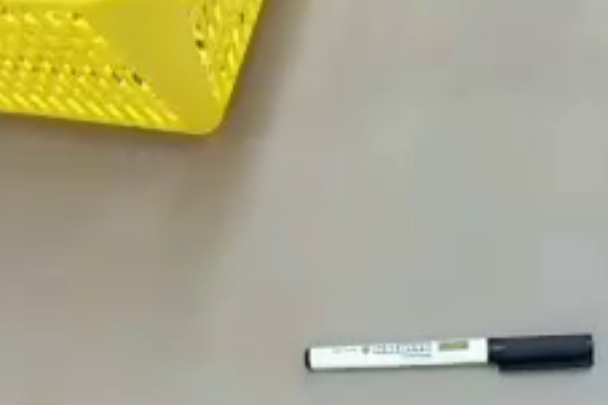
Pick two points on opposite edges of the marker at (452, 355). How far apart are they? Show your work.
True size ≈ 13.7 cm
Endpoints: (306, 362), (592, 350)
Size in the image = √((592 − 306)² + (362 − 350)²) = 286 px
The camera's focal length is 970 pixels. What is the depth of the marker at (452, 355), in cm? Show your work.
Depth = focal length × true size / size in the image = 970 × 13.7 / 286 = 46.5 cm
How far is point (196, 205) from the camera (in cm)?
50.7
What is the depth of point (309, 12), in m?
0.533
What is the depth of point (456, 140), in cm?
49.6
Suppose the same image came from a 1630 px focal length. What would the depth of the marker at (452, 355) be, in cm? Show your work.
Depth = focal length × true size / size in the image = 1630 × 13.7 / 286 = 78.1 cm
